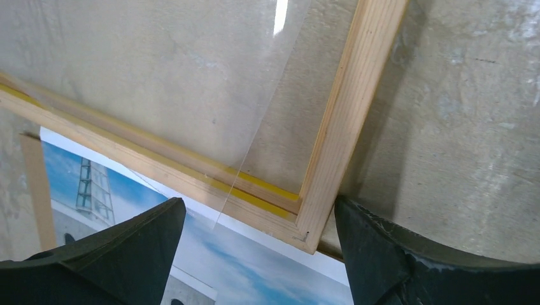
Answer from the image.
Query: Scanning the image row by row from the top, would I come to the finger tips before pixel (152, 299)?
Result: Yes.
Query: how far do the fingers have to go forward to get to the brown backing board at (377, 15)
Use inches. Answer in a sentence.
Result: Projected onto the approach axis, the distance from the fingertips to the brown backing board at (377, 15) comes to 1.1 inches.
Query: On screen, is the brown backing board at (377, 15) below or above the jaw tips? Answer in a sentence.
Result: The brown backing board at (377, 15) appears above the jaw tips in the frame.
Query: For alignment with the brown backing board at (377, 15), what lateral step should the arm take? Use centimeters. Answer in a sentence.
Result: With respect to the gripper tips, the lateral displacement of the brown backing board at (377, 15) is 4.7 centimeters right.
